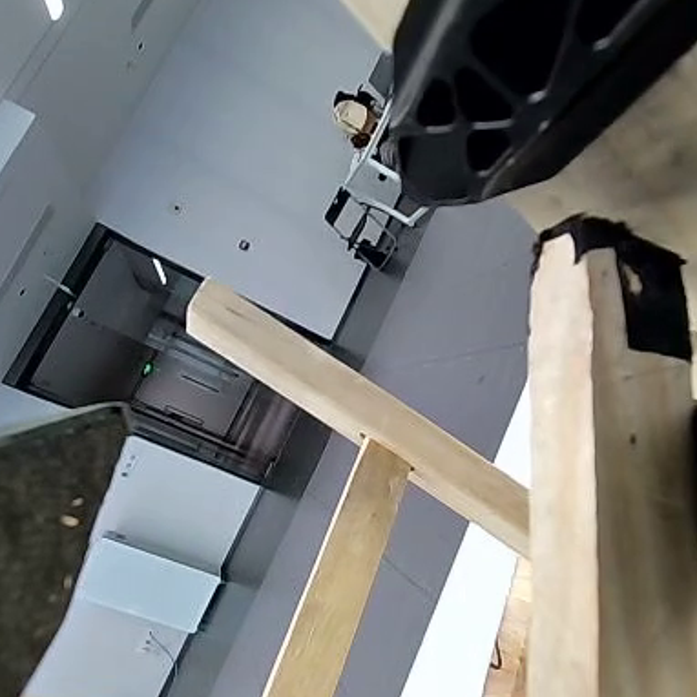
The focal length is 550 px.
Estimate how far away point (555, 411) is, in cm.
8.2
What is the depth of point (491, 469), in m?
0.233
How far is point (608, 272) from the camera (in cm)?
8.6
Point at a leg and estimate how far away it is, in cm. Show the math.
Pixel: (601, 546)
Opposite edges: (531, 525), (693, 516)
Size in pixels = sqrt((693 - 531)^2 + (525 - 516)^2) = 162 px
Physical size ≈ 2.2 cm
Distance from the camera = focal length * physical size / size in pixels = 550 * 2.2 / 162 = 7.5 cm
